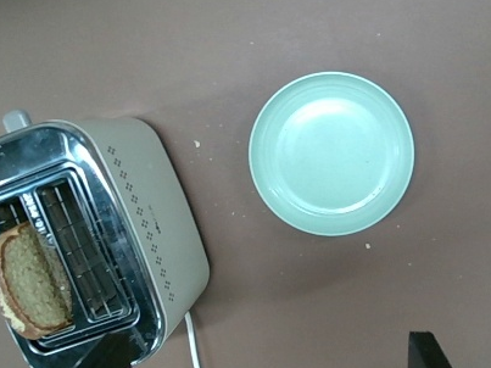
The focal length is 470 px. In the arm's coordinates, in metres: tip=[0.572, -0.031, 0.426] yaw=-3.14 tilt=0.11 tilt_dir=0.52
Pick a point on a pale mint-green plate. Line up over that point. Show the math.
Pale mint-green plate: at (330, 146)
Going straight down, the gripper lands at: (326, 163)
Offset right in the picture ≈ 0.005 m
Offset up in the picture ≈ 0.021 m
Picture right, in the arm's axes = (cos(yaw), sin(yaw)) = (cos(-3.14), sin(-3.14)) = (-1.000, -0.002)
Picture up, in the arm's axes = (-sin(yaw), cos(yaw)) = (0.002, -1.000)
Move = offset right * picture right + offset up * picture up = 0.005 * (-1.000, -0.002) + 0.021 * (0.002, -1.000) = (-0.005, -0.021) m
Target = tip + move = (0.572, -0.031) + (-0.005, -0.021) = (0.567, -0.052) m
Distance to move = sqrt((-0.005)^2 + (-0.021)^2) = 0.022 m
Lined up to begin with (within 0.02 m)? 0.022 >= 0.02, so no
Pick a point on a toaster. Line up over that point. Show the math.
Toaster: at (95, 185)
Going straight down, the gripper lands at: (326, 163)
Offset right in the picture ≈ -0.205 m
Offset up in the picture ≈ 0.006 m, after correcting for the viewing angle (in raw pixels, the point is below the landing spot)
Picture right, in the arm's axes = (cos(yaw), sin(yaw)) = (cos(-3.14), sin(-3.14)) = (-1.000, -0.002)
Picture up, in the arm's axes = (-sin(yaw), cos(yaw)) = (0.002, -1.000)
Move = offset right * picture right + offset up * picture up = -0.205 * (-1.000, -0.002) + 0.006 * (0.002, -1.000) = (0.205, -0.006) m
Target = tip + move = (0.572, -0.031) + (0.205, -0.006) = (0.777, -0.037) m
Distance to move = sqrt(0.205^2 + (-0.006)^2) = 0.205 m
Lined up to begin with (within 0.02 m)? 0.205 >= 0.02, so no
